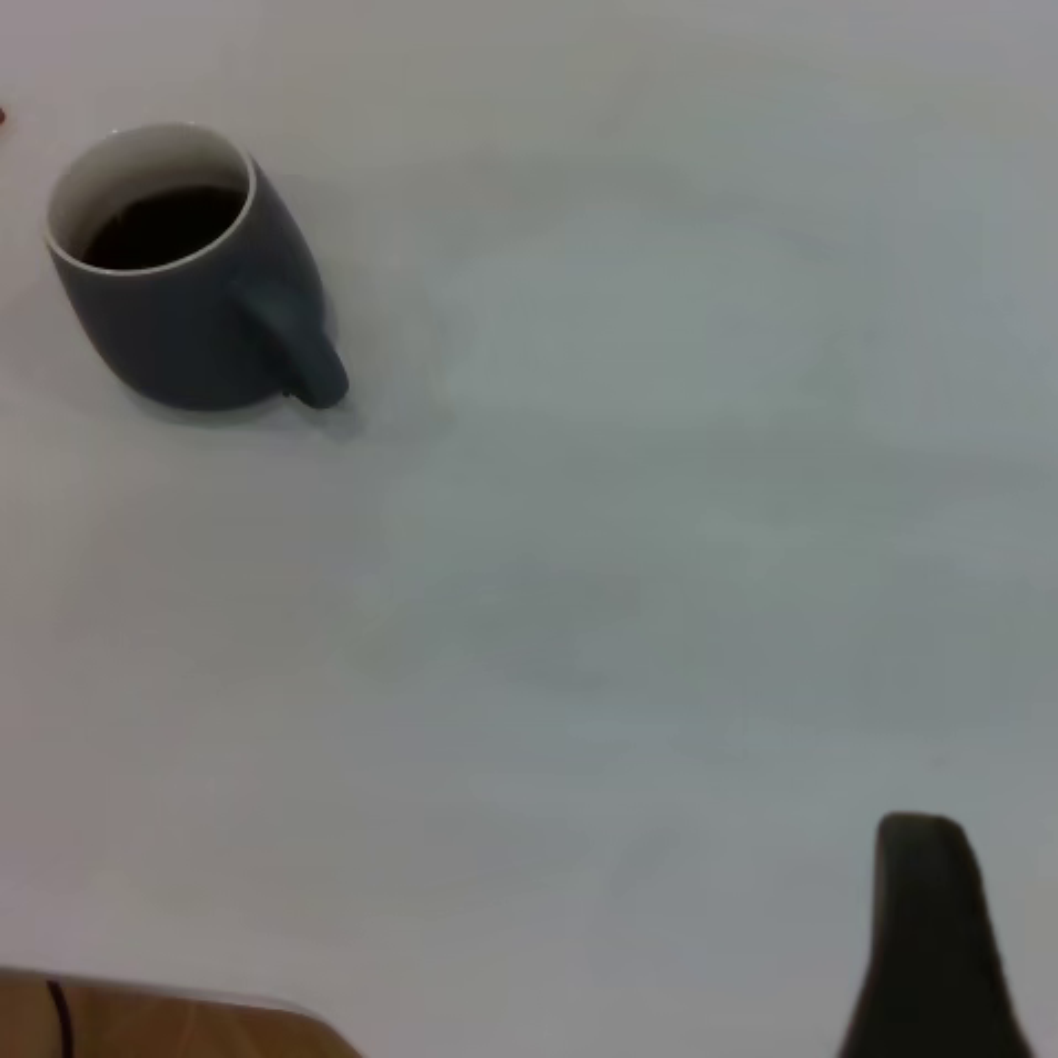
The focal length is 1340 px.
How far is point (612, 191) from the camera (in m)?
0.65
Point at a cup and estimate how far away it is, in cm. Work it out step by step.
Position in the image: (188, 274)
Endpoints: (89, 336), (299, 232)
Apparent span = √((299 − 89)² + (336 − 232)²) = 234 px
Actual span ≈ 9.4 cm
Distance from the camera = focal length × actual span / apparent span = 1340 × 9.4 / 234 = 53.8 cm
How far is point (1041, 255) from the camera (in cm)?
63.7
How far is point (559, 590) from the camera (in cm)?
54.3
